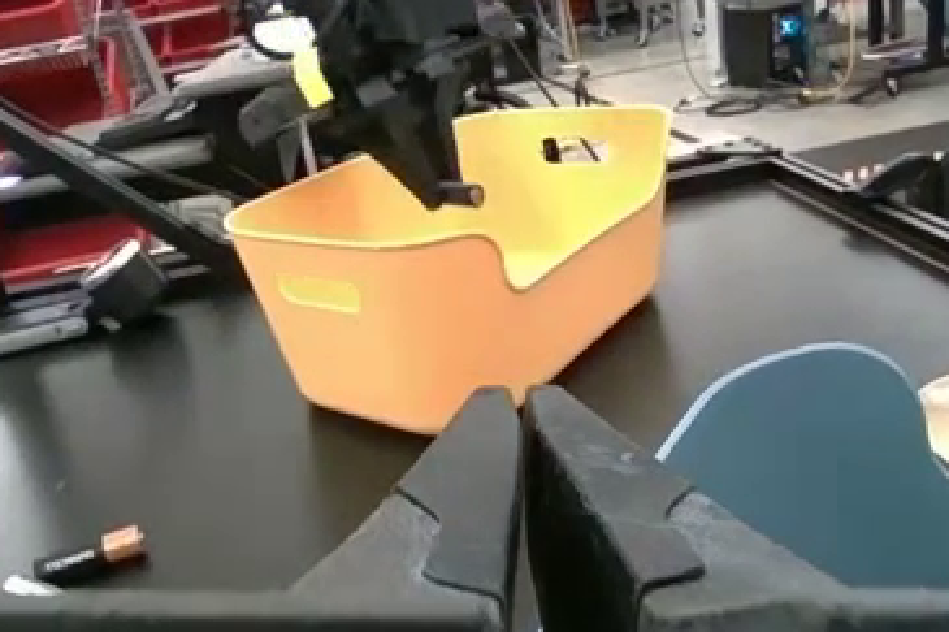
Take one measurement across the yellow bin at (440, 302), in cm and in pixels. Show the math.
Actual size ≈ 25.6 cm
Edges: (278, 341), (663, 190)
Size in the image = √((663 − 278)² + (341 − 190)²) = 414 px
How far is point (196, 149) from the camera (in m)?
1.120
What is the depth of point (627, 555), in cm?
6.3
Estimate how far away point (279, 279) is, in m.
0.466
